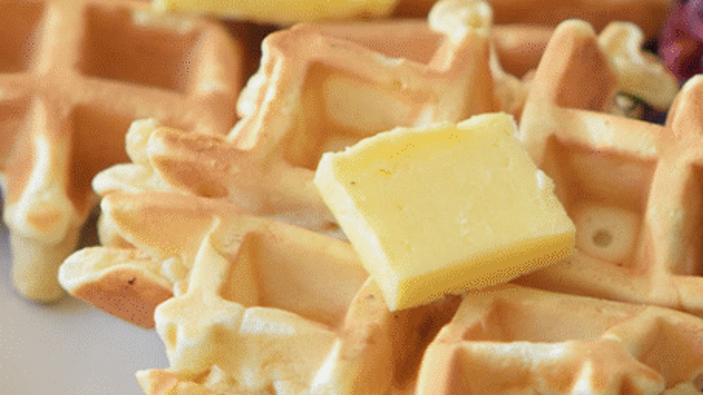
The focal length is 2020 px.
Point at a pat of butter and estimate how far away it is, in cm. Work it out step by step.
Position in the image: (445, 209)
Opposite edges: (319, 190), (572, 224)
Span in the image = sqrt((572 - 319)^2 + (224 - 190)^2) = 255 px
True span ≈ 2.8 cm
Depth = focal length * true span / span in the image = 2020 * 2.8 / 255 = 22.2 cm
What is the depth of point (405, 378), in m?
0.222
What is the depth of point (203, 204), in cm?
22.4
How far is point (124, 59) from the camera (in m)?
0.270
